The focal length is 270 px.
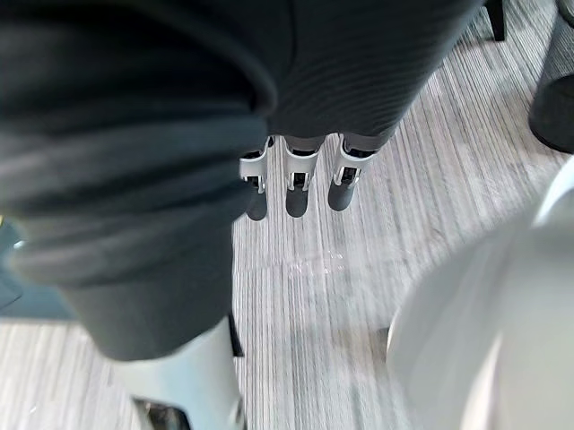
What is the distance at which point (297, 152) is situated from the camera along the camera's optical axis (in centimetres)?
12.2

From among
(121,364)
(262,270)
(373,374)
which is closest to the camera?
(121,364)

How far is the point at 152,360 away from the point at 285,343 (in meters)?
0.580

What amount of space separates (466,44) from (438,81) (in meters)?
0.106

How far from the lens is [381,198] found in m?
0.587

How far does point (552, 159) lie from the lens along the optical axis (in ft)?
1.524

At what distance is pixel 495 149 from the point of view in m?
0.512

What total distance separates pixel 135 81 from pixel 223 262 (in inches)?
1.57

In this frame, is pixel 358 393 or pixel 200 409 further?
pixel 358 393

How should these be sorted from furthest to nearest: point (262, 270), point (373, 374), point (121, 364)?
point (262, 270) > point (373, 374) > point (121, 364)

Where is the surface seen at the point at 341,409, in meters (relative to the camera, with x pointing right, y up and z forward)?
(0.116, -0.338, 0.504)

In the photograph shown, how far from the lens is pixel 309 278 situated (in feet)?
2.007

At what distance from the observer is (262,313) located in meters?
0.644

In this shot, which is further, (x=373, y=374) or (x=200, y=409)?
(x=373, y=374)

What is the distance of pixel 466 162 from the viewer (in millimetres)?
529

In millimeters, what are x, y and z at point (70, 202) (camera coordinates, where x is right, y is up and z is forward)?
(-34, 4, 45)

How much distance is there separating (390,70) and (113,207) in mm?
64

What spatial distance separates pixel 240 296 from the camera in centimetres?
68.7

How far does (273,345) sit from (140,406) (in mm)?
587

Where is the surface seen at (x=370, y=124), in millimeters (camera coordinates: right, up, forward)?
(28, 32, 83)

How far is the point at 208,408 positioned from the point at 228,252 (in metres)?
0.040

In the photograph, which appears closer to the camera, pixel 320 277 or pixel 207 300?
pixel 207 300

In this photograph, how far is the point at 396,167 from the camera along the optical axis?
591 mm
